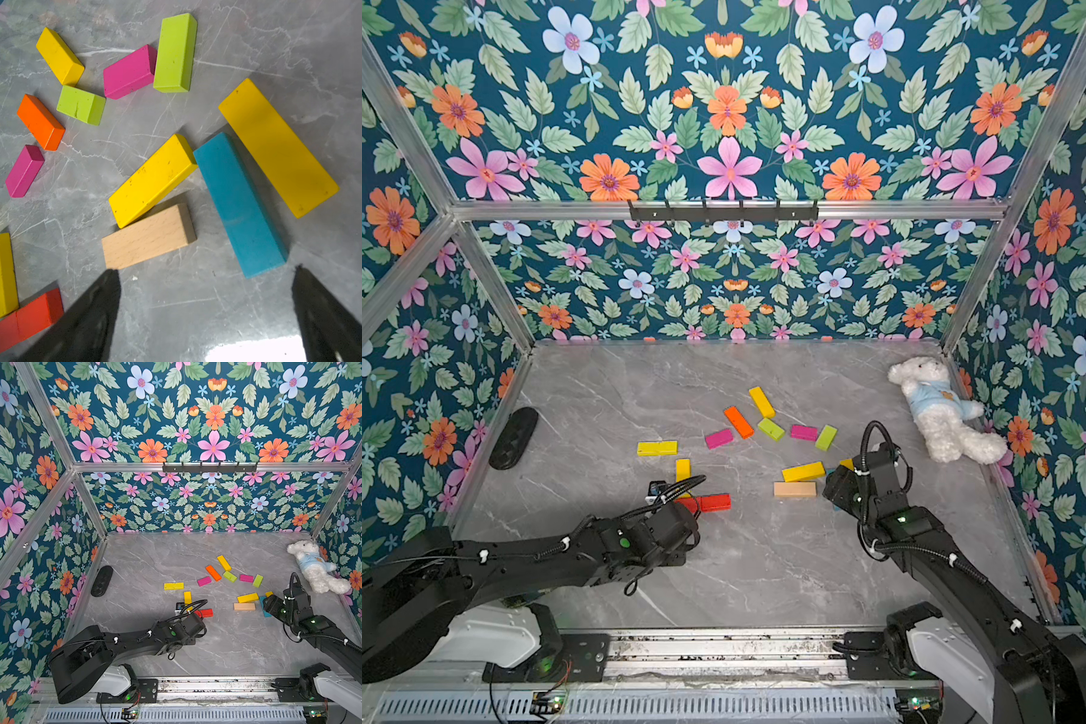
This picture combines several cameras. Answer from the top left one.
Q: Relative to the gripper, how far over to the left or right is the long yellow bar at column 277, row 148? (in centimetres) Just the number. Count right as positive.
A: +5.2
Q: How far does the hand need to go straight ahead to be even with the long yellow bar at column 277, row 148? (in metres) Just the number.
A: 0.073
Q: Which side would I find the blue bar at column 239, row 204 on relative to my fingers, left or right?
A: right
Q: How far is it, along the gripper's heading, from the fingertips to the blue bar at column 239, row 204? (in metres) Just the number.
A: 0.063
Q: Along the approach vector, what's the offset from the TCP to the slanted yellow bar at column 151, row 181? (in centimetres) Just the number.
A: 10.2
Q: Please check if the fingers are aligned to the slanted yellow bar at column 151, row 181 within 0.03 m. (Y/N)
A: N
